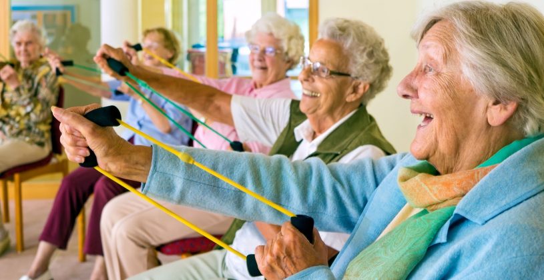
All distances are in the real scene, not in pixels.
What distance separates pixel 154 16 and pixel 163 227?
8.94 ft

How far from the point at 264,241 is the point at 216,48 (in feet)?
8.34

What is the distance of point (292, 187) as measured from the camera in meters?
1.48

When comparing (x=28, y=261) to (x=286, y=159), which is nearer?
(x=286, y=159)

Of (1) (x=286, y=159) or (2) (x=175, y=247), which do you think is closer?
(1) (x=286, y=159)

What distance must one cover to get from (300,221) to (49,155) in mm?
2989

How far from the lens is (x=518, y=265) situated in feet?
2.97

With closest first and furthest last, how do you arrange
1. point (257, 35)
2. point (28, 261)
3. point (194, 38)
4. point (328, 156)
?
point (328, 156) → point (257, 35) → point (28, 261) → point (194, 38)

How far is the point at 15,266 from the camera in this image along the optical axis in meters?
3.43

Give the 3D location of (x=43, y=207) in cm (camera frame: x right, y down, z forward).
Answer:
(-163, 48, 464)

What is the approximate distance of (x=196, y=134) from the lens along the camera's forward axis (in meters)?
2.98

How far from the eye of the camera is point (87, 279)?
3.23 metres

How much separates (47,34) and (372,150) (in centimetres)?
364

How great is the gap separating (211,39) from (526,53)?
10.5 ft

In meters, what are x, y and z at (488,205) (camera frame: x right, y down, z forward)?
(0.33, 0.10, 1.00)

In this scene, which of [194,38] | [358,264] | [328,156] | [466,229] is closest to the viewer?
[466,229]

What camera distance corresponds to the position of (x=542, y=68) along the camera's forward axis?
111cm

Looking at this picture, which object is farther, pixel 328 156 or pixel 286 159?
pixel 328 156

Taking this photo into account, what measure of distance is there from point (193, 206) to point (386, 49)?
1009mm

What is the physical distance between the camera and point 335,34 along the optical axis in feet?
6.81

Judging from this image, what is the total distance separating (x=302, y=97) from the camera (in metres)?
2.14

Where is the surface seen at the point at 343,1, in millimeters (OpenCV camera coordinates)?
(406, -788, 3701)

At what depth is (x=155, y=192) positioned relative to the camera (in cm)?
137
